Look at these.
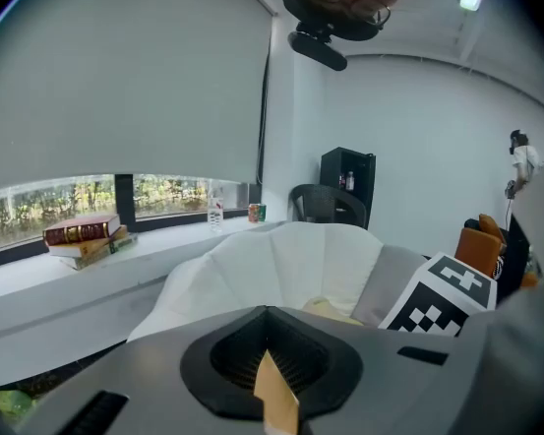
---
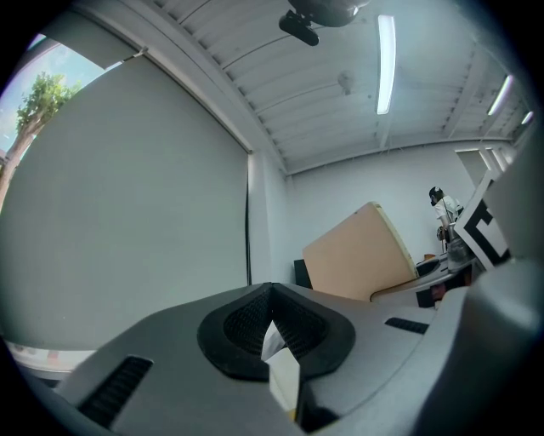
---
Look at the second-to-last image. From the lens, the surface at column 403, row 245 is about 1536 mm away.
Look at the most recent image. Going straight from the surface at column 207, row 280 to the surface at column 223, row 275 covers 167 mm.
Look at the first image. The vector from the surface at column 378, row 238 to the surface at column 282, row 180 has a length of 1537 mm.
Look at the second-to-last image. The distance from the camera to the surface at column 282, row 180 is 1112 mm.
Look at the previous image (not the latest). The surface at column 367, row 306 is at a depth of 374 mm.
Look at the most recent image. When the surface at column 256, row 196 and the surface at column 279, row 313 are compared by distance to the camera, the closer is the surface at column 279, row 313.
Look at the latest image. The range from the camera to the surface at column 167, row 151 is 670 mm.
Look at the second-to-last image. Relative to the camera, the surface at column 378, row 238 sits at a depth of 1704 mm.
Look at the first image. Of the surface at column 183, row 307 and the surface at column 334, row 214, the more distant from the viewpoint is the surface at column 334, row 214.
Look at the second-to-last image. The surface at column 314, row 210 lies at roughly 1158 mm from the camera.
